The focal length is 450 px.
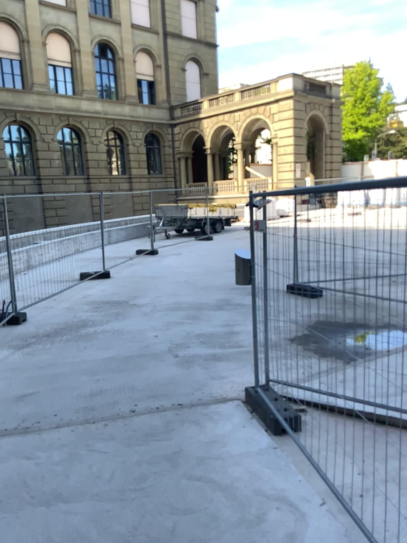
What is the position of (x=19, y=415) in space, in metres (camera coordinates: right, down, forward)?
(-1.67, 1.37, 4.06)

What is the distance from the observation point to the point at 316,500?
254cm

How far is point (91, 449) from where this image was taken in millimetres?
3354

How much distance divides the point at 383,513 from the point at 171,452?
1439mm

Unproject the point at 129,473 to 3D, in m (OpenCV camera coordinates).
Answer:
(-0.49, 1.39, 2.99)

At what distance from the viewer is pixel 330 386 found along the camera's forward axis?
14.4 ft

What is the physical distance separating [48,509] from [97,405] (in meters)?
1.62

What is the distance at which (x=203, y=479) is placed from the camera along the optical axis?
112 inches

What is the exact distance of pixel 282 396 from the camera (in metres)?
4.28

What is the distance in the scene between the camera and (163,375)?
197 inches

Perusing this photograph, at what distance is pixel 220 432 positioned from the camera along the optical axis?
3.54 metres

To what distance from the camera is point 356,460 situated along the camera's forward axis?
3.24 metres

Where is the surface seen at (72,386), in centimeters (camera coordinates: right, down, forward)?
(-140, 129, 477)

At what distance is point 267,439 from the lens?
3.41 m
